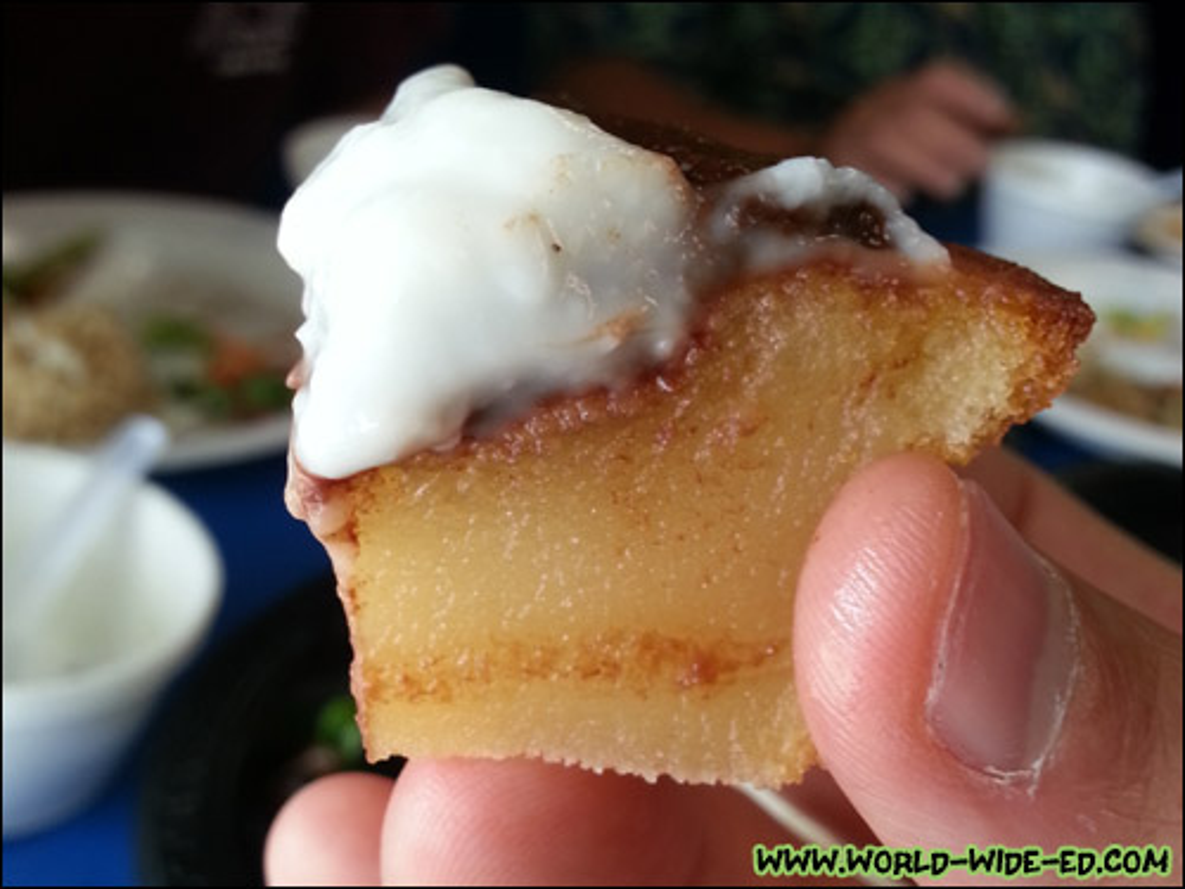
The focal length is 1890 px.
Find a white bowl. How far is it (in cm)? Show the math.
Location: (1062, 197)
Opposite edges: (982, 202), (1160, 193)
Size in pixels = √((1160 − 982)² + (202 − 193)²) = 178 px
Real size ≈ 10.5 cm
Depth = focal length × real size ÷ size in pixels = 1890 × 10.5 ÷ 178 = 111.5 cm
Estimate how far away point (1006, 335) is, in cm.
37.5
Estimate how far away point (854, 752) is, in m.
0.388
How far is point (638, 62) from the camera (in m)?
1.005
